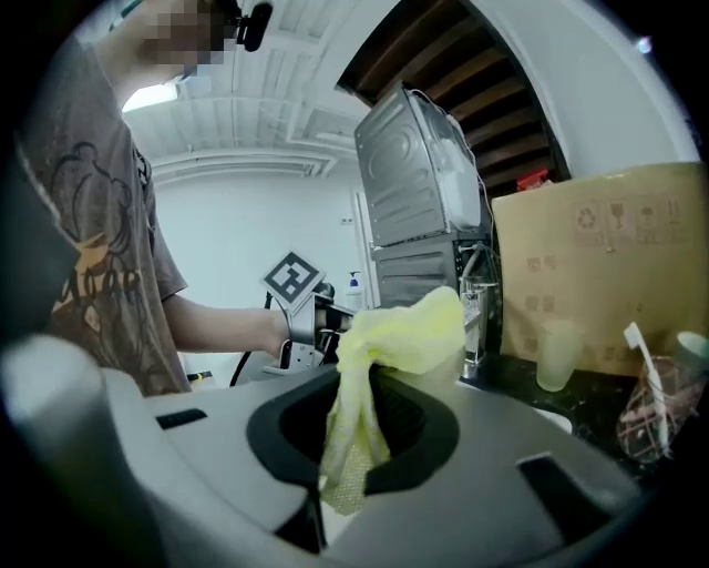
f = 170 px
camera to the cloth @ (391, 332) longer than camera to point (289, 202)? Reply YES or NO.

NO.

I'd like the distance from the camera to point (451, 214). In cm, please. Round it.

59 centimeters.

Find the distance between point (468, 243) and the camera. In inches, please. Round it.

24 inches.

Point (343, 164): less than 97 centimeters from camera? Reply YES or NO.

NO.

